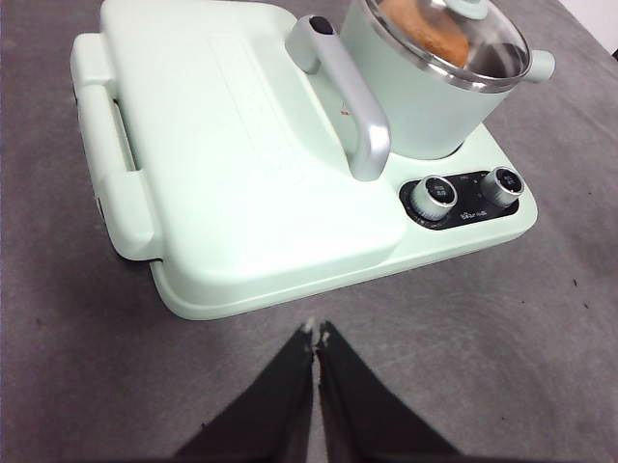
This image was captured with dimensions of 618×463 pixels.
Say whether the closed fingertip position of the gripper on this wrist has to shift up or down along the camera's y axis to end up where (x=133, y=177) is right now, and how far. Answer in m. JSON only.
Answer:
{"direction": "up", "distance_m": 0.062}

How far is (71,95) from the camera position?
37.6cm

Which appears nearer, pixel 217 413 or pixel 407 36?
pixel 217 413

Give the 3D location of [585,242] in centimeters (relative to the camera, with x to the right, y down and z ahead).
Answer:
(30.9, 1.2, 50.7)

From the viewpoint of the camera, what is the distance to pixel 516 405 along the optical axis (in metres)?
0.359

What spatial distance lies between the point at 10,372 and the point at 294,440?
0.807 feet

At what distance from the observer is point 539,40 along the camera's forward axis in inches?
30.47

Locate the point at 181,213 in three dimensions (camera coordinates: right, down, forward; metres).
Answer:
(-0.077, -0.010, 0.250)

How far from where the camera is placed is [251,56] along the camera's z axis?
0.346 m

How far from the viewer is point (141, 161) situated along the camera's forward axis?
0.876 feet

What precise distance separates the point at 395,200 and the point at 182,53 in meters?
0.188

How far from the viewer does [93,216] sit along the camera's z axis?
32.5cm

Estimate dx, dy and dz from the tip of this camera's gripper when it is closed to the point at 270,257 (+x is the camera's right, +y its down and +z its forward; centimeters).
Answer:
(-2.7, -1.5, 13.1)

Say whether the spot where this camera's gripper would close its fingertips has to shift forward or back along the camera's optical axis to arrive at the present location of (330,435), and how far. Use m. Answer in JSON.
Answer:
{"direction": "back", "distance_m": 0.019}

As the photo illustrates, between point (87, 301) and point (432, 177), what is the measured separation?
266 millimetres

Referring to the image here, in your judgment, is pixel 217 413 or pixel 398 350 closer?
pixel 217 413

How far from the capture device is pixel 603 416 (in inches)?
15.04

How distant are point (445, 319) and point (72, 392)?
283mm

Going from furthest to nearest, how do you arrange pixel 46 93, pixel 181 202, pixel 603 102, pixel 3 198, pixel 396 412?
pixel 603 102 > pixel 46 93 > pixel 3 198 > pixel 181 202 > pixel 396 412

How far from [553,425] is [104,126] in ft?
1.335

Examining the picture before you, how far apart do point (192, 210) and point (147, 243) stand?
0.031 m

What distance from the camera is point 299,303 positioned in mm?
347

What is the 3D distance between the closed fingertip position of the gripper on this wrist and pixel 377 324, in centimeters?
24.2

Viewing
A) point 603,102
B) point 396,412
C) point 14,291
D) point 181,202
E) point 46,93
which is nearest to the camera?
point 396,412

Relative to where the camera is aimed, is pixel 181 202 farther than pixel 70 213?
No

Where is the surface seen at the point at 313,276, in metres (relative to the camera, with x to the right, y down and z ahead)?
(-0.002, 0.029, 0.282)

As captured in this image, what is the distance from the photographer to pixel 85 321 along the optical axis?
285 millimetres
